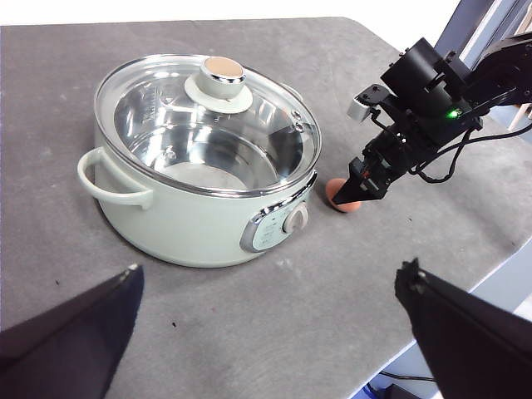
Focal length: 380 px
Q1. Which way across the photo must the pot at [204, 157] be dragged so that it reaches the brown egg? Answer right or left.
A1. right

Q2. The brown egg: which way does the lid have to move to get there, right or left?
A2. right

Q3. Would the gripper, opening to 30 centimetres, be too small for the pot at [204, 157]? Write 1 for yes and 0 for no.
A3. 0

